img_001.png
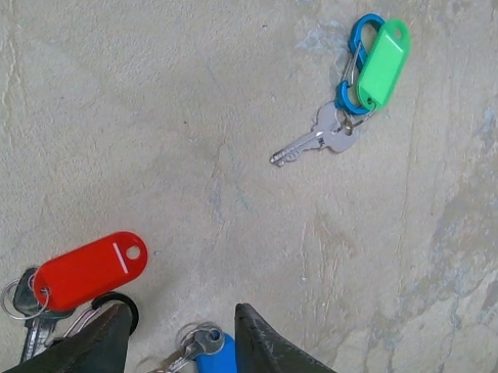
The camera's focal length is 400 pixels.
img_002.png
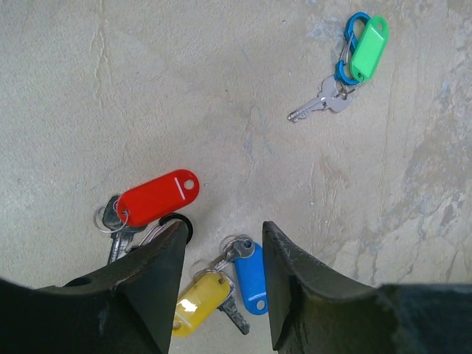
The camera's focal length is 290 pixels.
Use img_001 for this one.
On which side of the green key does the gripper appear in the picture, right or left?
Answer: Left
